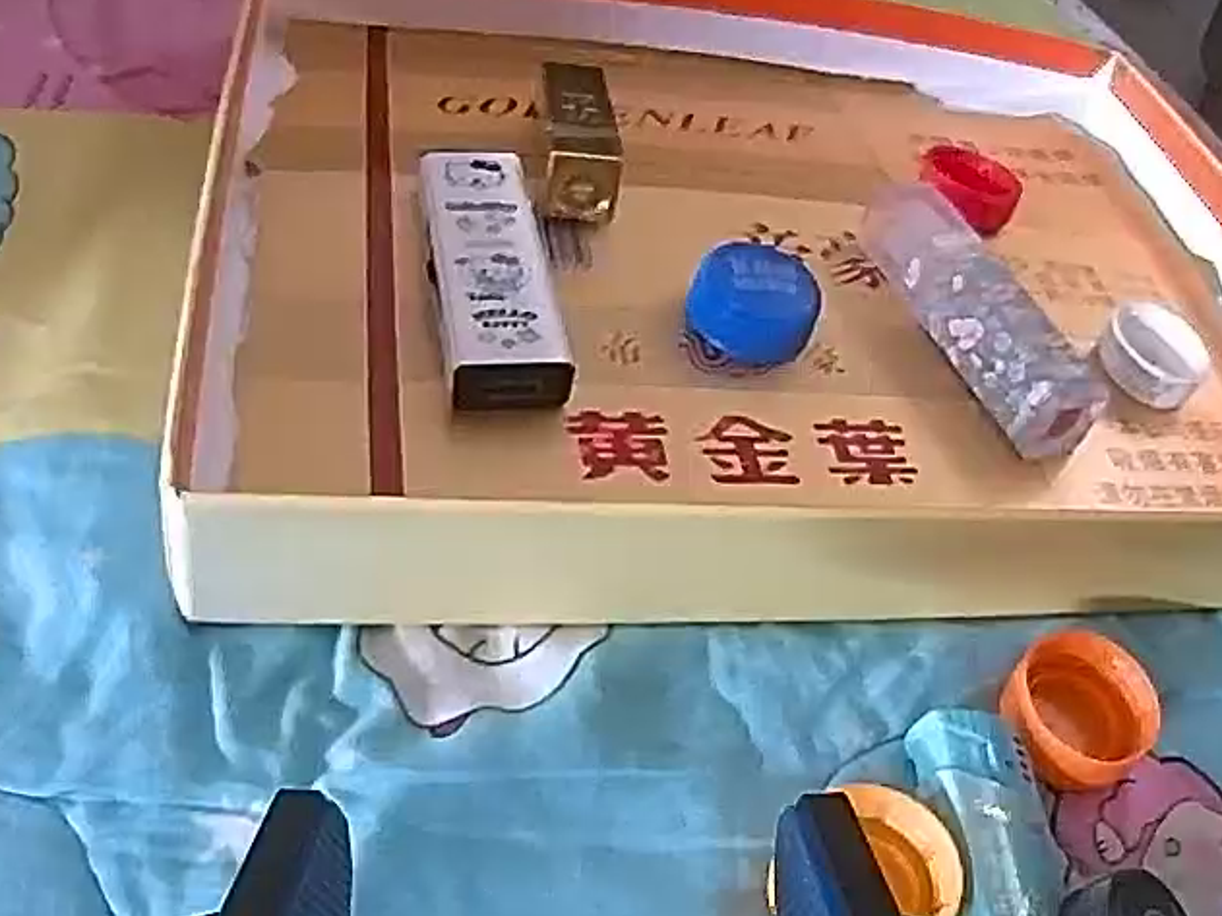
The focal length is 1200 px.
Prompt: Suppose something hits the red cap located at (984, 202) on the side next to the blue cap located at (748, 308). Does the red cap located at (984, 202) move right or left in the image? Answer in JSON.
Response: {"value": "right"}

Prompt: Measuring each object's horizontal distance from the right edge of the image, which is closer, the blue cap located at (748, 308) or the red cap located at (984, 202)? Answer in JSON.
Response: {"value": "the red cap"}

